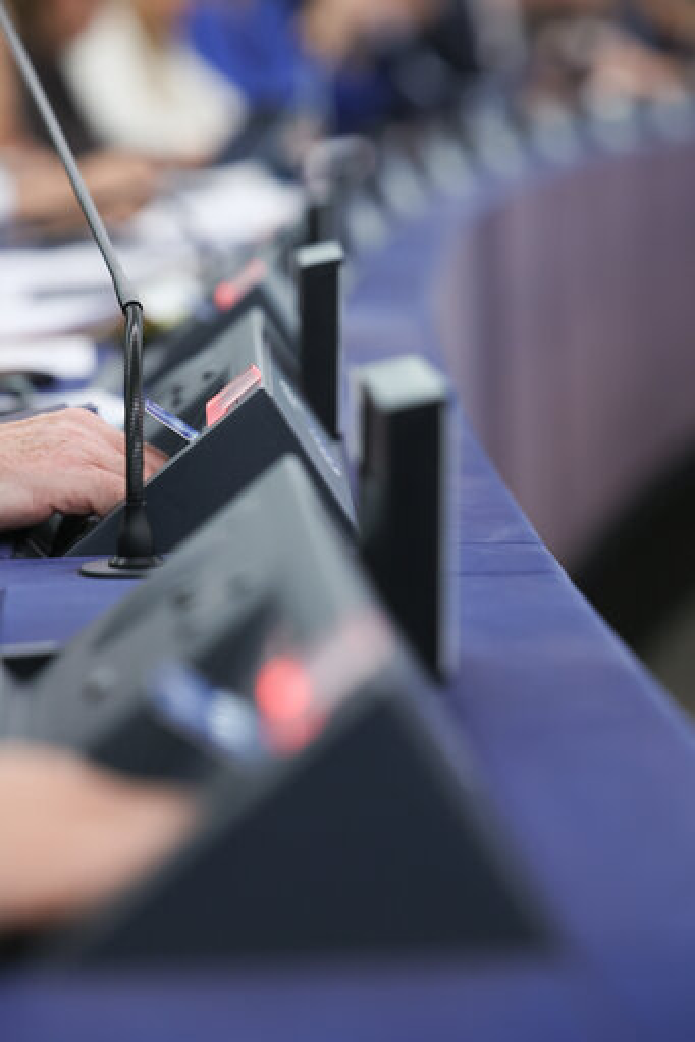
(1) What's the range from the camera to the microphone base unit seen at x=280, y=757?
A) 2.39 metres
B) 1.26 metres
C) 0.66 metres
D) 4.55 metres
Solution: B
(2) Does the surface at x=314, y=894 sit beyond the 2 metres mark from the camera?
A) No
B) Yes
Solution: A
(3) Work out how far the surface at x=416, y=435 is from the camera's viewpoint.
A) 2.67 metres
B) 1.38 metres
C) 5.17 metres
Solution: B
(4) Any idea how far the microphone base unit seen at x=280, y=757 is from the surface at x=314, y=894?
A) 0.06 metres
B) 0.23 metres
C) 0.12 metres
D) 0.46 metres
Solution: A
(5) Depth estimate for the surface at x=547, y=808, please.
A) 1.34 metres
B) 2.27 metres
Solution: A
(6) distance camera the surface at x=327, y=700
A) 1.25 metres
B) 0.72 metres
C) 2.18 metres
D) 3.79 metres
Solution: A
